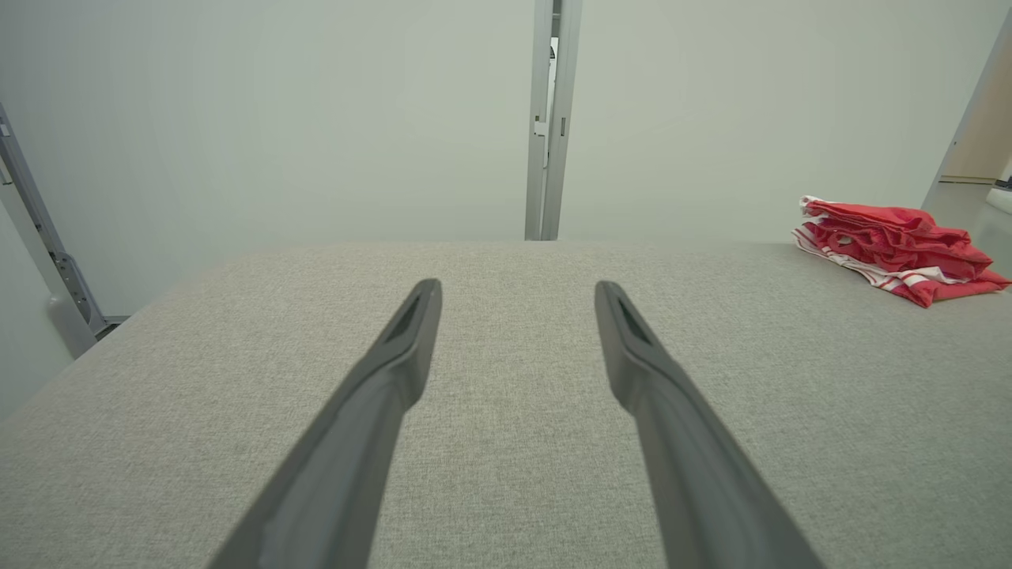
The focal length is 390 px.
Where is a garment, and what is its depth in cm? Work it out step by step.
Position in the image: (897, 249)
Edges: (885, 290), (919, 210)
Apparent span = √((919 − 885)² + (290 − 210)²) = 87 px
Physical span ≈ 9.6 cm
Depth = focal length × physical span ÷ apparent span = 390 × 9.6 ÷ 87 = 43.0 cm
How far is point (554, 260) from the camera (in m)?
0.473
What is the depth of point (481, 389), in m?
0.281
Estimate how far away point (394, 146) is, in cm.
76.0
